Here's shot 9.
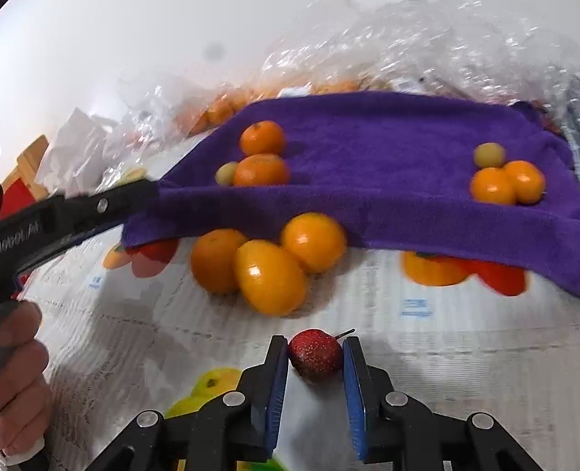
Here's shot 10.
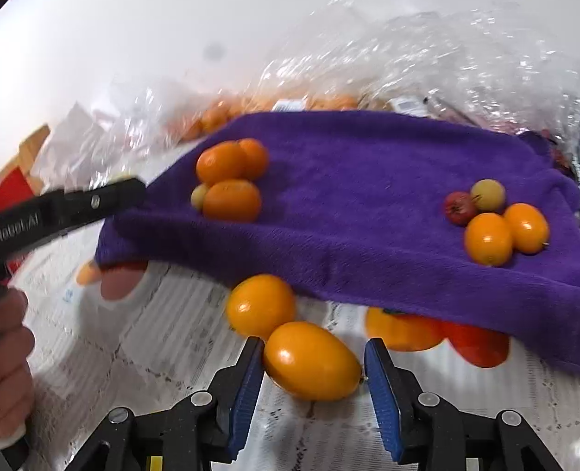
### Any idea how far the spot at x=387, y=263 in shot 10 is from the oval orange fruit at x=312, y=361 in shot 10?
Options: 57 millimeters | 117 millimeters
57 millimeters

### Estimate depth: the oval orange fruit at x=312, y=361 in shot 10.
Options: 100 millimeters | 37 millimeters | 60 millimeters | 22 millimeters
100 millimeters

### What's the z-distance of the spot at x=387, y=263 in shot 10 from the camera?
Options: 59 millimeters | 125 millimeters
125 millimeters

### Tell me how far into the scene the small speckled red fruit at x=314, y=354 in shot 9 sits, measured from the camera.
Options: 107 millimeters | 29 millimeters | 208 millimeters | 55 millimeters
107 millimeters

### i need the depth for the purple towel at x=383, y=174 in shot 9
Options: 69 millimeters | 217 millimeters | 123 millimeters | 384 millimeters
217 millimeters

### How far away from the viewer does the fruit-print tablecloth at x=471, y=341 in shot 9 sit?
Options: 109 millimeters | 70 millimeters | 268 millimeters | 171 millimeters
109 millimeters

